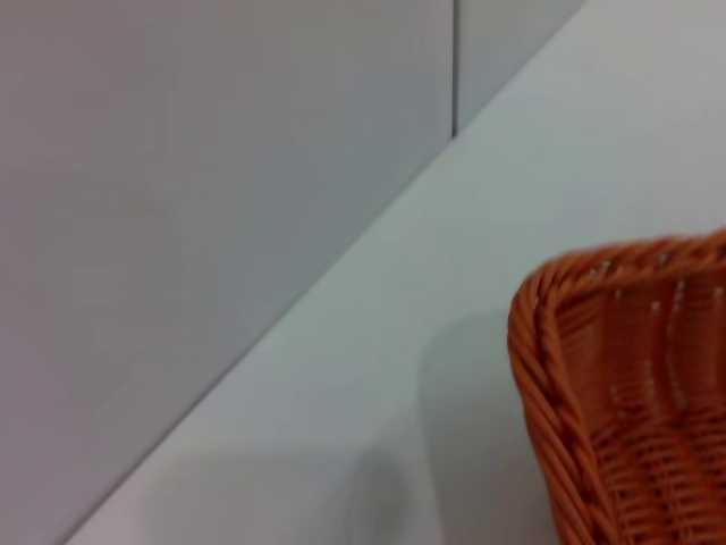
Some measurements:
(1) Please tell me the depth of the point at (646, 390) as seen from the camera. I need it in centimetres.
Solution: It's 29.4 cm away.
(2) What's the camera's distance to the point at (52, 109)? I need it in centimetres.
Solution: 17.8 cm or so.
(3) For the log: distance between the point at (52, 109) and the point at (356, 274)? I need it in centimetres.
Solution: My estimate is 20.2 cm.
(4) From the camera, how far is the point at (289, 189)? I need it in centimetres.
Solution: Maybe 29.2 cm.
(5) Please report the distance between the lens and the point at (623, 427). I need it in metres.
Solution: The camera is 0.291 m from the point at (623, 427).
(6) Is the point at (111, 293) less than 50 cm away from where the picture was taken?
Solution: yes
